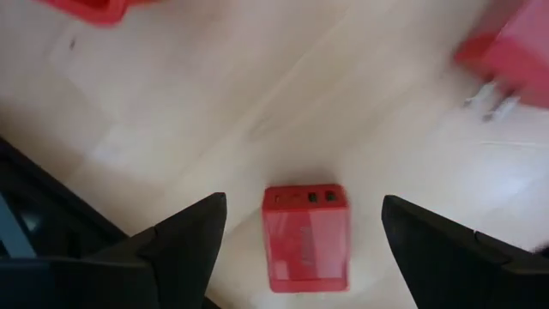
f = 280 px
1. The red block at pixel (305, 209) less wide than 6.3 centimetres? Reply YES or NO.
YES
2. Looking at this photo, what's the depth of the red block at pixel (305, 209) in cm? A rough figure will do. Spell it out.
fourteen centimetres
